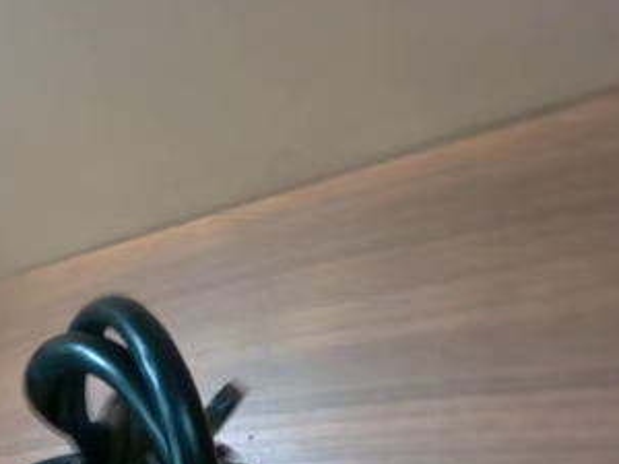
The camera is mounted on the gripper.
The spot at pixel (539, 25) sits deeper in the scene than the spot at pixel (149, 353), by 0.42 metres.
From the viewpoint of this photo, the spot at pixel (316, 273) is 0.60 metres away.
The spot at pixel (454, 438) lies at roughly 0.47 metres from the camera.
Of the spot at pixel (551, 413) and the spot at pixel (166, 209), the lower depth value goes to the spot at pixel (551, 413).
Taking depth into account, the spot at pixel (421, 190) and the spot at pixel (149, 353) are 0.51 metres apart.
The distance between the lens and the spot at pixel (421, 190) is 0.59 metres.
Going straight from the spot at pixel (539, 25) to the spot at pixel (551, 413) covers 0.27 metres.
